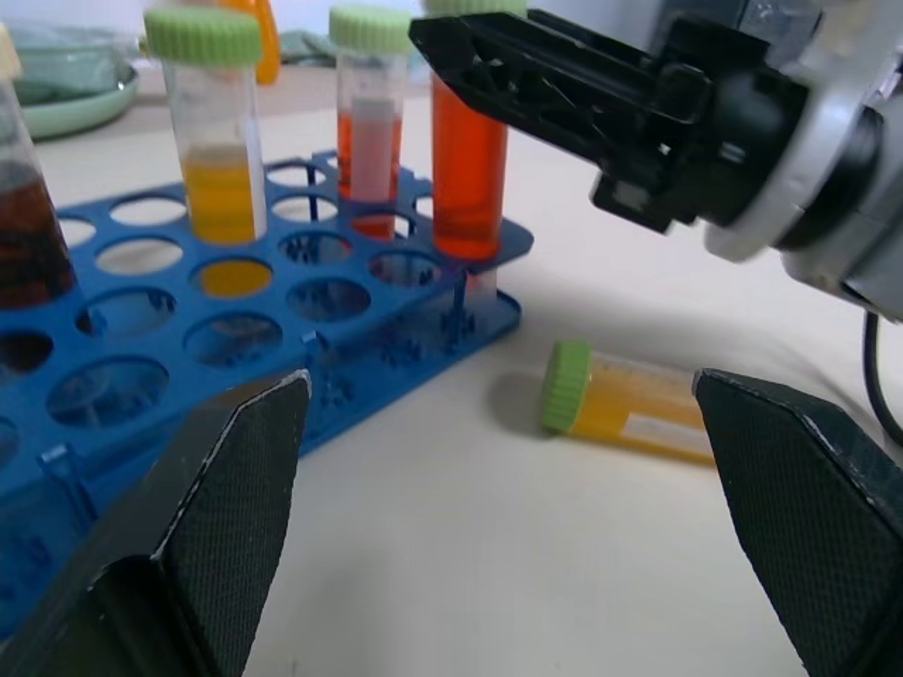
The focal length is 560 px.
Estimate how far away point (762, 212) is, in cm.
15.9
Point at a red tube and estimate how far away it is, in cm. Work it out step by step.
Pixel: (469, 155)
Endpoints: (432, 167), (504, 167)
Size in pixels = 504 − 432 = 72 px
True size ≈ 2.7 cm
Distance from the camera = focal length × true size / size in pixels = 560 × 2.7 / 72 = 21.0 cm
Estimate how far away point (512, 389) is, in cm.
22.7
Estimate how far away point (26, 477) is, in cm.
12.2
